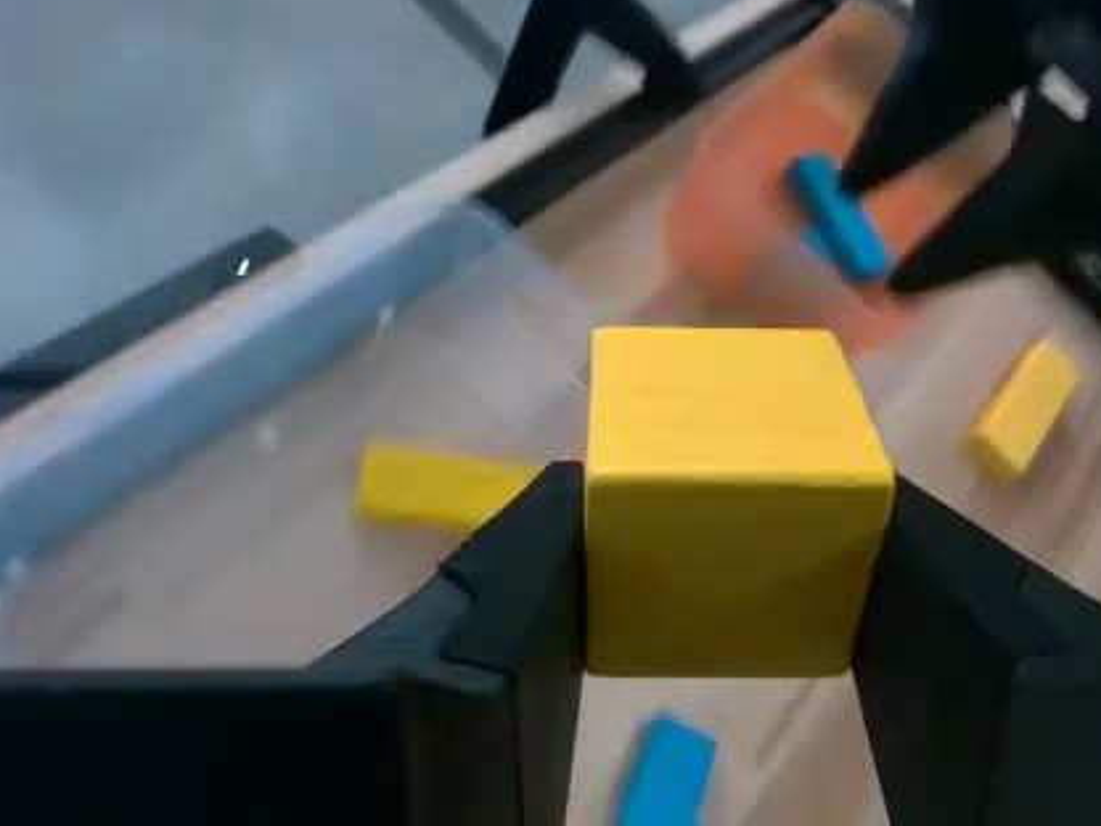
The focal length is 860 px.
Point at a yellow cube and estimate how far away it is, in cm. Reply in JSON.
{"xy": [734, 488], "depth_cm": 8.3}
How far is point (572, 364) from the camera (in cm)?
37.7
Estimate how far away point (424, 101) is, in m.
1.507
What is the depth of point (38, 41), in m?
1.290
